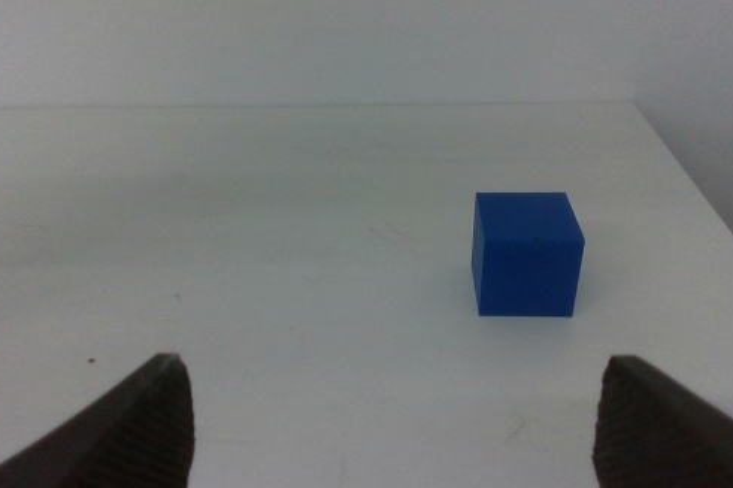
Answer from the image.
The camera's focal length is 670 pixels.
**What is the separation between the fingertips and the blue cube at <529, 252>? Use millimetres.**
246 millimetres

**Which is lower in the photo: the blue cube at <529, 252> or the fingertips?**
the fingertips

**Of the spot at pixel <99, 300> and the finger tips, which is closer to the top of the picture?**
the spot at pixel <99, 300>

